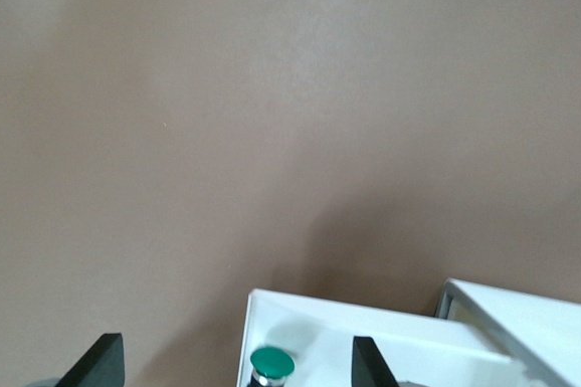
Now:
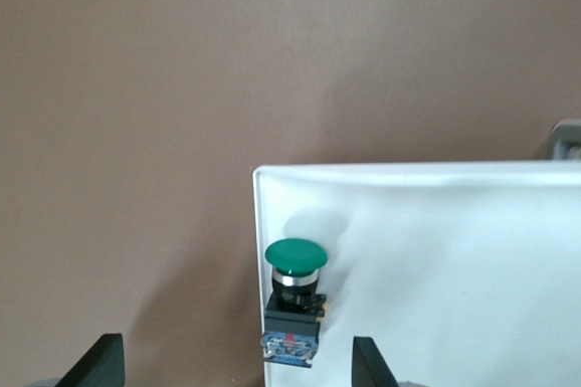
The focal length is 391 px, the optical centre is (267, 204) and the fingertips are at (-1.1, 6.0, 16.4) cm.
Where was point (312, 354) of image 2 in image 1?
out of view
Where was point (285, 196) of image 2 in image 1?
[270, 313]
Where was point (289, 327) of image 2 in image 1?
out of view
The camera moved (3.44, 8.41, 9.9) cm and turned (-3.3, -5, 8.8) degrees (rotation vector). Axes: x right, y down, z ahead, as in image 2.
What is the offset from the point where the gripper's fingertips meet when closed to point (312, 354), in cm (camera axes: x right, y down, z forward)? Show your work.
Same point in image 1: out of view, so can't triangulate
Depth: about 24.7 cm
Right of the camera = (x - centre x) * depth / focal length = (312 - 267) * 24.7 / 391 = 2.8 cm
Down from the camera = (y - centre y) * depth / focal length = (354 - 204) * 24.7 / 391 = 9.5 cm
Offset = (right, down, depth) - fingertips = (2.8, 9.5, 24.7) - (-1.1, 6.0, 16.4) = (3.9, 3.5, 8.3) cm
Between the fingers? no
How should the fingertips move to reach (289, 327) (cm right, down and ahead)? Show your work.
Same point in image 1: out of view, so can't triangulate
Depth: about 24.3 cm
Right of the camera = (x - centre x) * depth / focal length = (289 - 267) * 24.3 / 391 = 1.4 cm
Down from the camera = (y - centre y) * depth / focal length = (327 - 204) * 24.3 / 391 = 7.6 cm
Offset = (right, down, depth) - fingertips = (1.4, 7.6, 24.3) - (-1.1, 6.0, 16.4) = (2.5, 1.6, 7.9) cm
Between the fingers? no
